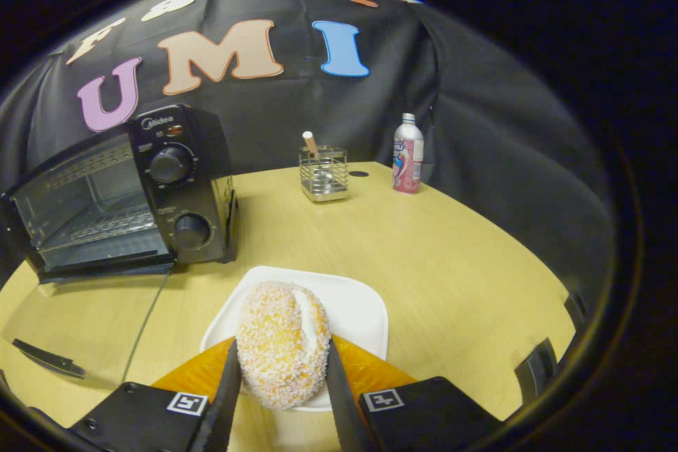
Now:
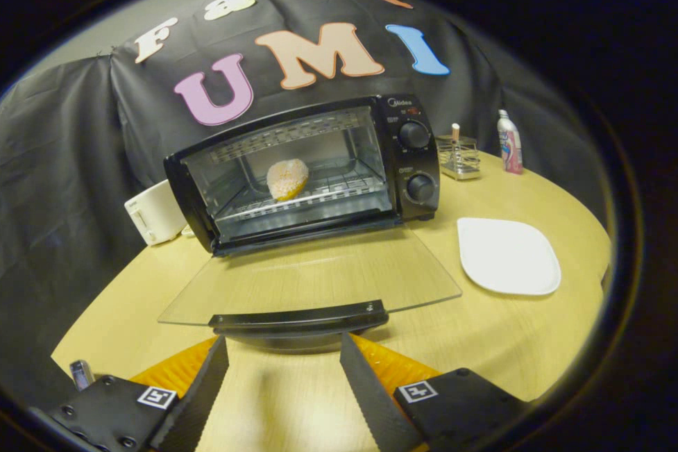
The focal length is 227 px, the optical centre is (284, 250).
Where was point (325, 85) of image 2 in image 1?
[211, 89]
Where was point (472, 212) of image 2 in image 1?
[294, 251]
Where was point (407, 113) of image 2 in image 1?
[165, 135]
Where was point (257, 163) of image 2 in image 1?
[100, 183]
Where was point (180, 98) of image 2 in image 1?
[79, 102]
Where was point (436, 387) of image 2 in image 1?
on the gripper
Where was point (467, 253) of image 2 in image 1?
[229, 318]
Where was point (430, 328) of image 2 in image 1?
hidden
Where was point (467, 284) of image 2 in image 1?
hidden
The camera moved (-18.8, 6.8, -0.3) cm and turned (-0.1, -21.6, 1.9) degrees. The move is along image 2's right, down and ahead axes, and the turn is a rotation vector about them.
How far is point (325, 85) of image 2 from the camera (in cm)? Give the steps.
In image 1: (211, 89)
Lens distortion: too large to triangulate
Estimated depth ~ 54.1 cm
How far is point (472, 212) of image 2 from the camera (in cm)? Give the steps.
In image 1: (294, 251)
Lens distortion: too large to triangulate
Estimated depth ~ 27.4 cm
